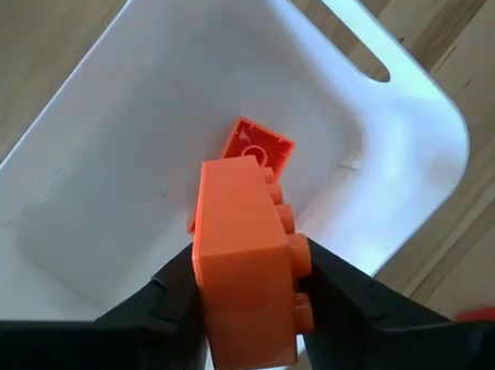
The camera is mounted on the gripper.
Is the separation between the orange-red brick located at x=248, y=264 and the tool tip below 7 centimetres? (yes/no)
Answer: Yes
